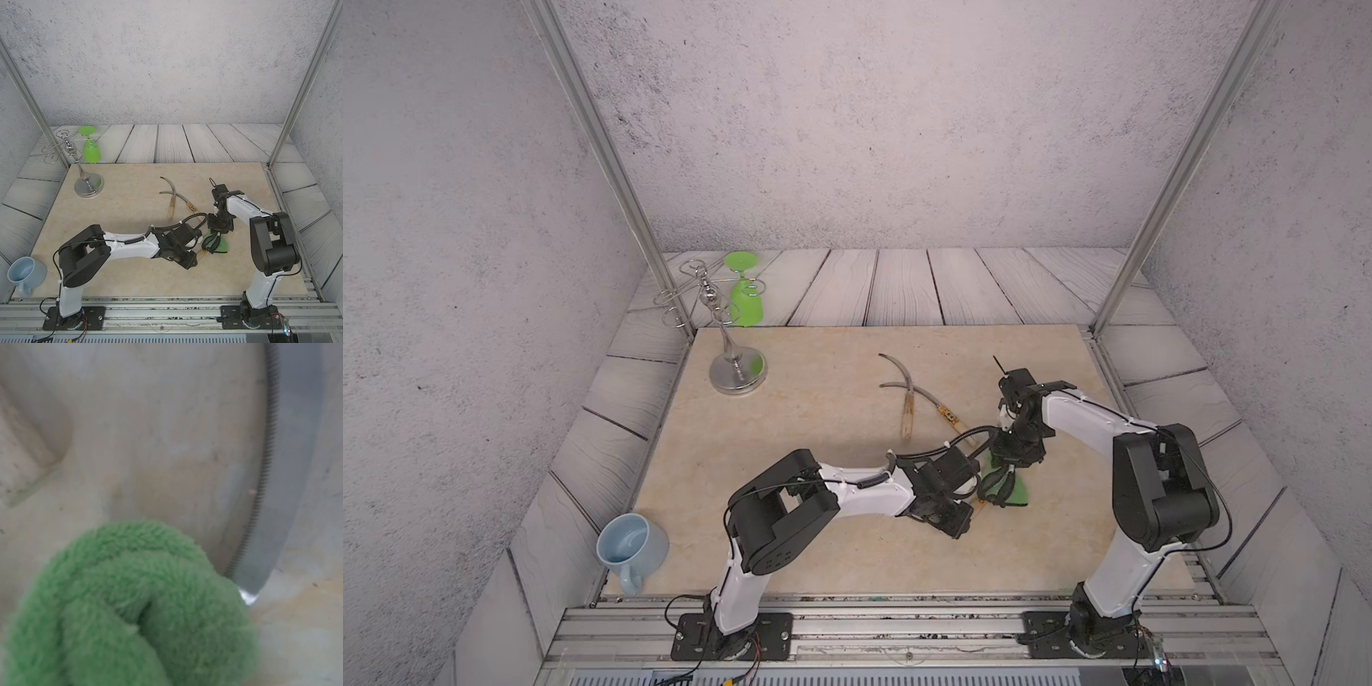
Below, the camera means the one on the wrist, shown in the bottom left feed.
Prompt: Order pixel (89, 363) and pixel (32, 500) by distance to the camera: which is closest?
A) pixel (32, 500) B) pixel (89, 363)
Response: B

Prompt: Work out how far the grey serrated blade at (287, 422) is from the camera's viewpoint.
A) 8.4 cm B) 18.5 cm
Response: A

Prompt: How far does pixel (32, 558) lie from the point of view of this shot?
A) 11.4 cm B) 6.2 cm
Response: A

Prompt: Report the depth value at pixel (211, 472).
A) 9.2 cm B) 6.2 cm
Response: A

